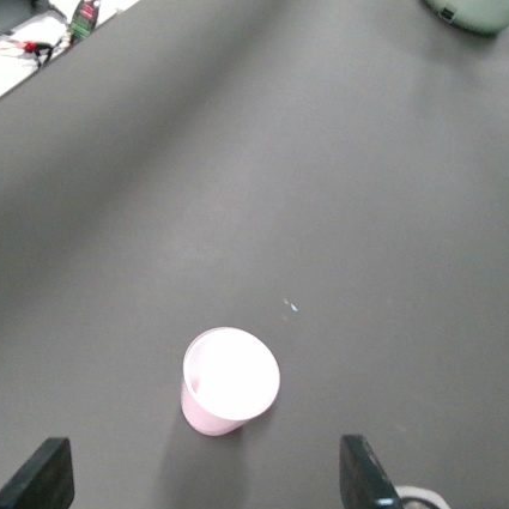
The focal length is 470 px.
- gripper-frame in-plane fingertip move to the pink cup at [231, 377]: right by 0.5cm / down by 3.6cm
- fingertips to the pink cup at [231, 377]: 25.3cm
